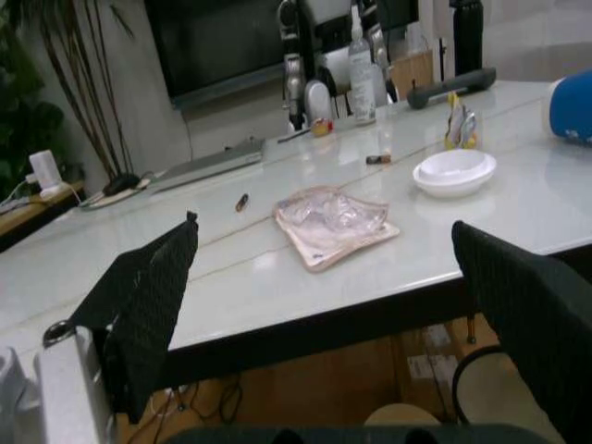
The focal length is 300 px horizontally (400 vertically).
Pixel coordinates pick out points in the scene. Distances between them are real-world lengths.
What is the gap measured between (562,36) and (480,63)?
0.754 m

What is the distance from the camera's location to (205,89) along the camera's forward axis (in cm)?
234.1

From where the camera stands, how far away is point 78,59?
2189 mm

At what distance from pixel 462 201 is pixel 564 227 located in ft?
0.303

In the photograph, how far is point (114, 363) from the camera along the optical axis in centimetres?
7.1

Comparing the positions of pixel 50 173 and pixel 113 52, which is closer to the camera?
pixel 50 173

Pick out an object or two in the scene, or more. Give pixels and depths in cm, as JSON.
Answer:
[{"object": "packaging", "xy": [335, 223], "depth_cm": 35.0}]

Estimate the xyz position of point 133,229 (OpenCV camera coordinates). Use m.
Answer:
(-0.298, 0.005, 0.555)

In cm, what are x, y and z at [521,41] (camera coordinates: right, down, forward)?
(110.2, -67.3, 143.2)

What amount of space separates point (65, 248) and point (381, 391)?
3.477 ft

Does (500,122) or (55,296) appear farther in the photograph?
(500,122)

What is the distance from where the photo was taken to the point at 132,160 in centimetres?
261.9

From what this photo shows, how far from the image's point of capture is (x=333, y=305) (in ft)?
0.839

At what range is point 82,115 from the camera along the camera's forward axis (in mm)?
2310

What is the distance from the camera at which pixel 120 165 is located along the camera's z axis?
99.03 inches

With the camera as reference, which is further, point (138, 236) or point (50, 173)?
point (50, 173)

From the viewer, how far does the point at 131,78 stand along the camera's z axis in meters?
2.447

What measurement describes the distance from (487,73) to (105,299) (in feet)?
3.017
